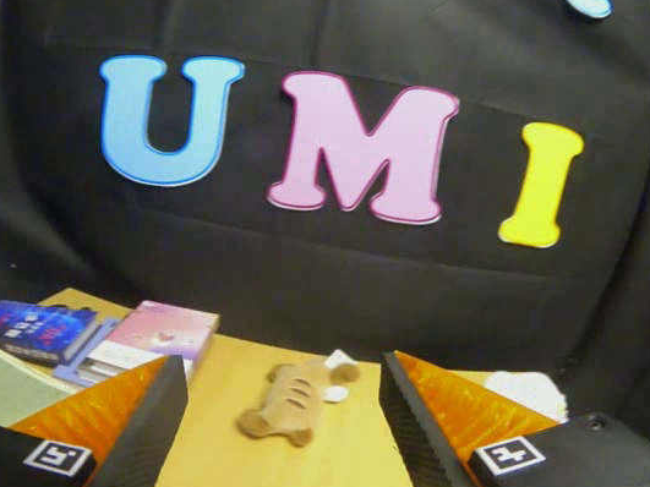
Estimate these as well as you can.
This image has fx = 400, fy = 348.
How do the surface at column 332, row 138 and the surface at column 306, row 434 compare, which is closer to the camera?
surface at column 306, row 434
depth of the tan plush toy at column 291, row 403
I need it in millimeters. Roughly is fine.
556
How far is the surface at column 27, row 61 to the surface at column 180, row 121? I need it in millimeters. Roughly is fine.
523
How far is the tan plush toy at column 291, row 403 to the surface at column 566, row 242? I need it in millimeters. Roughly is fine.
707
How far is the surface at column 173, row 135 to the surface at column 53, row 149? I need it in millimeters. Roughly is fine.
343
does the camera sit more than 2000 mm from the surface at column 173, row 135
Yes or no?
No.
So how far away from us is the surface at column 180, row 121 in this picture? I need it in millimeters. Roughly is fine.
767
